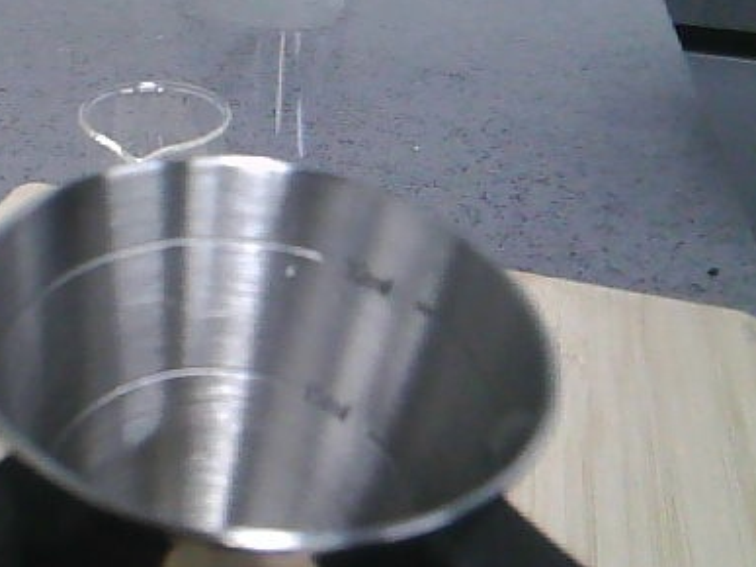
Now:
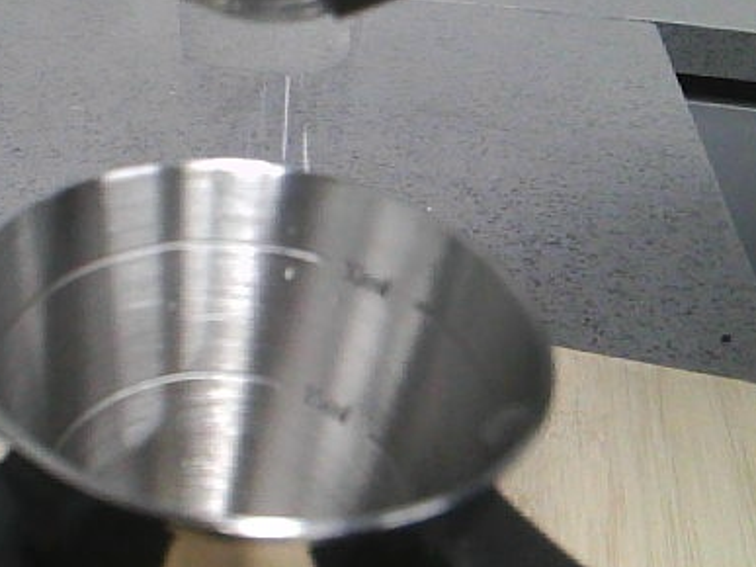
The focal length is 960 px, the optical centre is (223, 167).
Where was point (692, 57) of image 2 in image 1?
[690, 6]
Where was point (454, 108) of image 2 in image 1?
[446, 52]
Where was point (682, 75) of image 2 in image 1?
[680, 25]
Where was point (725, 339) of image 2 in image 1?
[712, 272]
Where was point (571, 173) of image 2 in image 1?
[562, 114]
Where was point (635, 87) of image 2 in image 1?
[631, 33]
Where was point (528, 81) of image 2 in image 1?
[522, 27]
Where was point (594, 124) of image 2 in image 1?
[588, 68]
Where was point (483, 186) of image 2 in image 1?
[472, 127]
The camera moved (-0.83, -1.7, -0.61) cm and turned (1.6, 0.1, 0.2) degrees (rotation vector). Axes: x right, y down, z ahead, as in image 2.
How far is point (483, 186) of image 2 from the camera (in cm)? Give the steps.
Match in image 1: (472, 127)
Lens distortion: small
Without the rotation = (472, 127) rotated by (-1.6, -0.1, -0.2) degrees = (470, 153)
Disparity in y = 153 - 186 = -33 px
Pixels from centre = 153 - 167 = -14 px
Depth = (focal length * move down - pixels from centre * move ahead) / disparity = (960 * (-1.7) - (-14) * (-0.61)) / (-33) = (-1632 - 8.54) / (-33) = -1640.54 / (-33) = 49.7 cm
